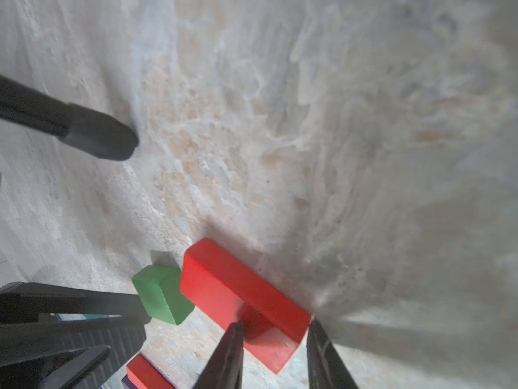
> Approach-axis distance from fingertips to the red block at [241, 290], please.
7 millimeters
> Hey, is the hand aimed at the red block at [241, 290] to within about 10 millimeters?
no
